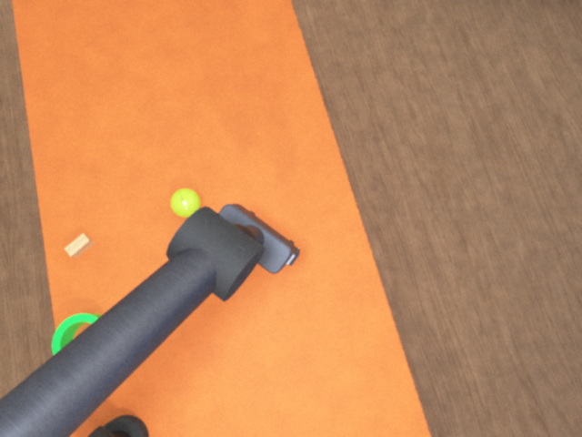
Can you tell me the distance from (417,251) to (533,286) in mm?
477

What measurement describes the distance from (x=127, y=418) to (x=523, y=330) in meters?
1.46

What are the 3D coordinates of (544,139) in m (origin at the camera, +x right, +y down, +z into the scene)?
(1.115, -0.346, 1.746)

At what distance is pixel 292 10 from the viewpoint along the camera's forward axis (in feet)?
3.30

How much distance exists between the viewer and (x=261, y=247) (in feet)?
1.38

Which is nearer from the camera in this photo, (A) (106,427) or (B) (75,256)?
(A) (106,427)

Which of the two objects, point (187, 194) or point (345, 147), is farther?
point (345, 147)

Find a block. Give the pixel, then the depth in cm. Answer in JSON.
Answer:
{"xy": [79, 246], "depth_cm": 83.1}

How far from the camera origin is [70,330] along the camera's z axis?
2.592ft

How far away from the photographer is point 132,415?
77.6 centimetres

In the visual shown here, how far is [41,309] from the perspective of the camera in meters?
1.54

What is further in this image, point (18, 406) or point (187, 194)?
point (187, 194)

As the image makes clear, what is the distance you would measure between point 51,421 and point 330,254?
64.1 centimetres

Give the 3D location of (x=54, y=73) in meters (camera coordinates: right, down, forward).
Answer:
(-0.569, -0.349, 0.954)

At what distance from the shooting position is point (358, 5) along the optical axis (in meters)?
1.89

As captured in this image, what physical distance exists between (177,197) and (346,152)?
40.80 inches

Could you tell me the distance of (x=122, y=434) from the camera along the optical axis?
0.72m

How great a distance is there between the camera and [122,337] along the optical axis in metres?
0.32
